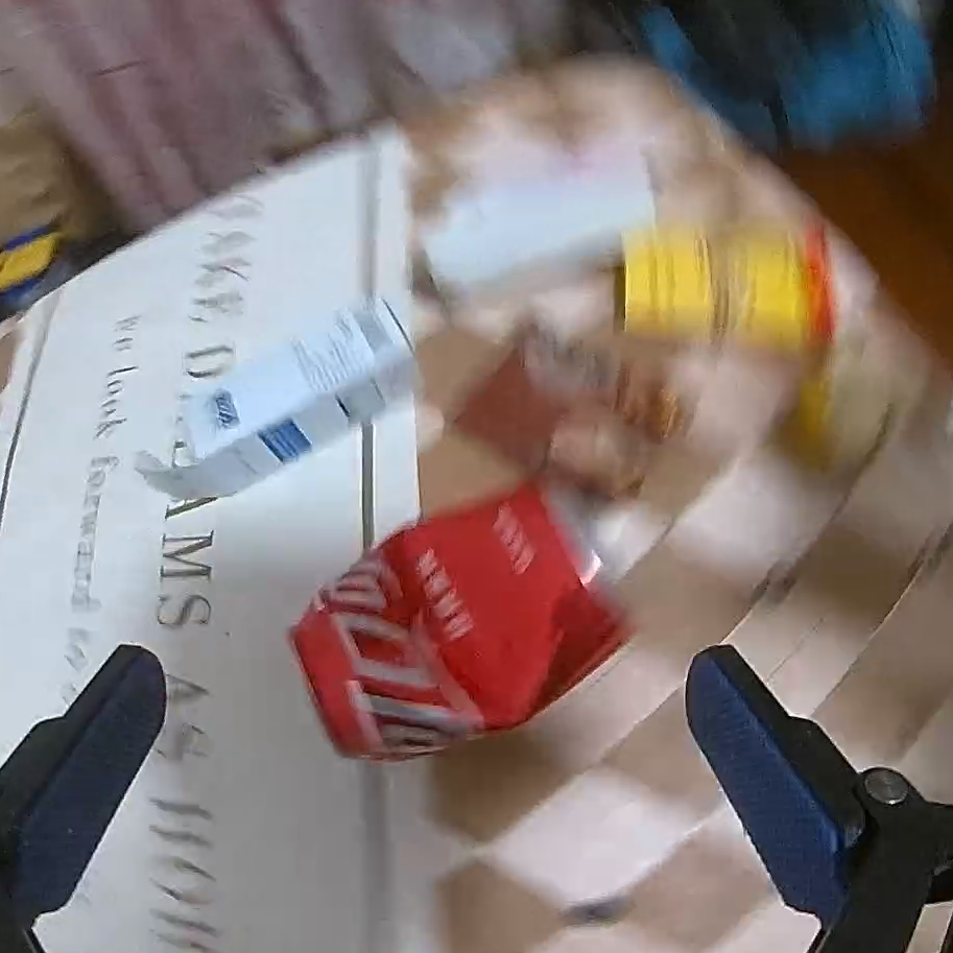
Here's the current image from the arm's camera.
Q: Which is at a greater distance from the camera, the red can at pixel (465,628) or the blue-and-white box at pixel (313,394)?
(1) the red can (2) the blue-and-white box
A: (2)
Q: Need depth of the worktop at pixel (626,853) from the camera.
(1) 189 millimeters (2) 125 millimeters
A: (1)
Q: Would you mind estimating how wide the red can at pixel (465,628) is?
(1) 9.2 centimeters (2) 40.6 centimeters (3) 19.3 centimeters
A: (1)
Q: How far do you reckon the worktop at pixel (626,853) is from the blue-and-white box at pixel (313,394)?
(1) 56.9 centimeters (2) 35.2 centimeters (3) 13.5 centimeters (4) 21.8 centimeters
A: (4)
